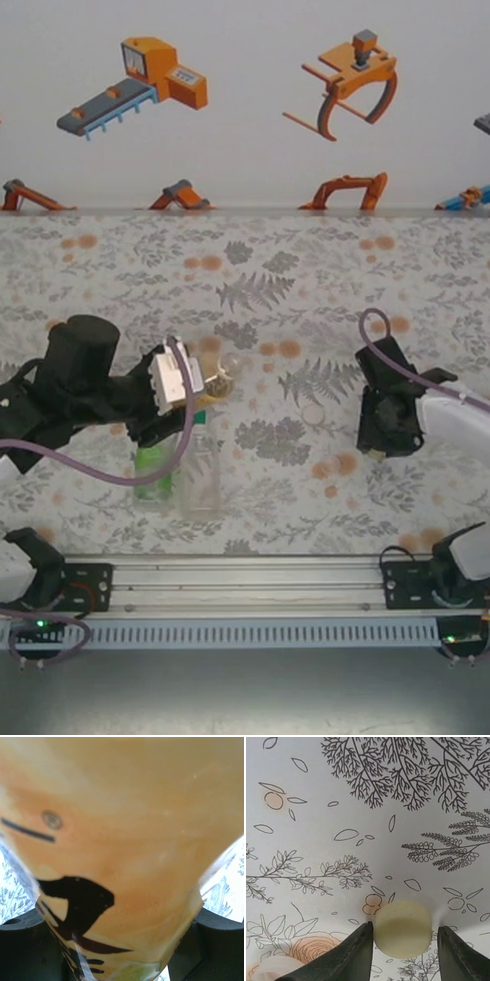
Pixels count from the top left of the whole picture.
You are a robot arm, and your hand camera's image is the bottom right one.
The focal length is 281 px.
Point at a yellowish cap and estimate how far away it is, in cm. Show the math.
Position in the image: (403, 929)
Endpoints: (374, 929), (432, 929)
Size in pixels = 432 - 374 = 58 px
Physical size ≈ 2.9 cm
Depth = focal length * physical size / size in pixels = 281 * 2.9 / 58 = 14.0 cm
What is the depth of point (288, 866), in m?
0.132
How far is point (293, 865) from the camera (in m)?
0.132
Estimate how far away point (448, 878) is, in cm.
13.4
